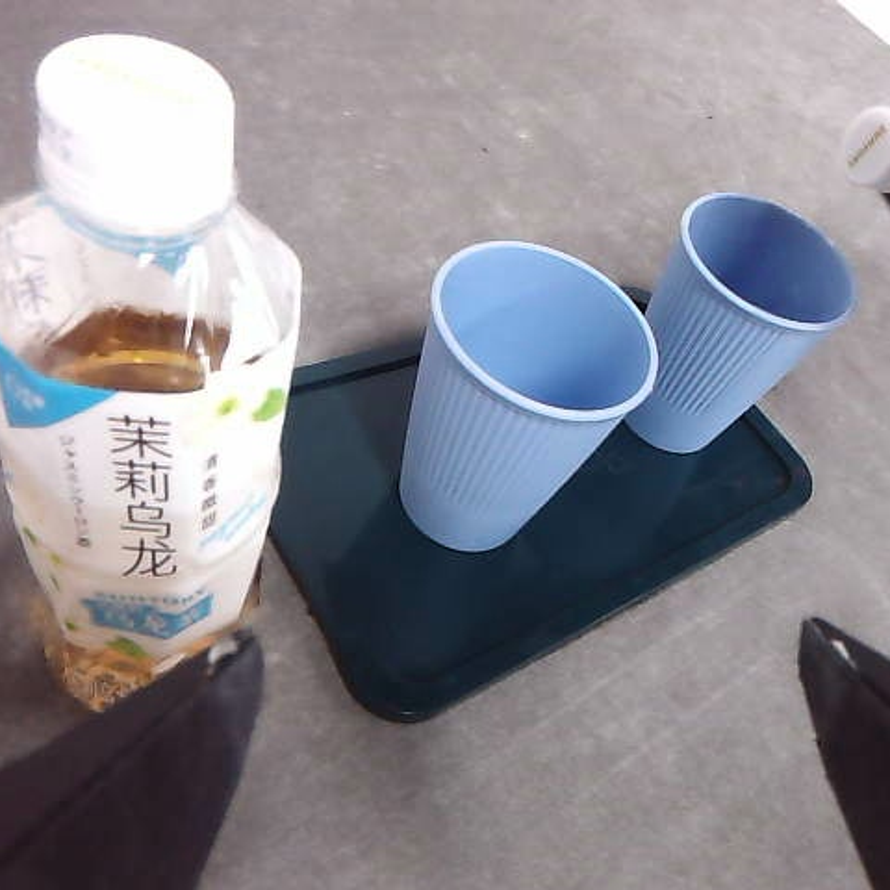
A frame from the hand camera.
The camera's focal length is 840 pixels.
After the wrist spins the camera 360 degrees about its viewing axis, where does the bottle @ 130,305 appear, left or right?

Left.

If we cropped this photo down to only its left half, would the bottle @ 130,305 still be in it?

Yes.

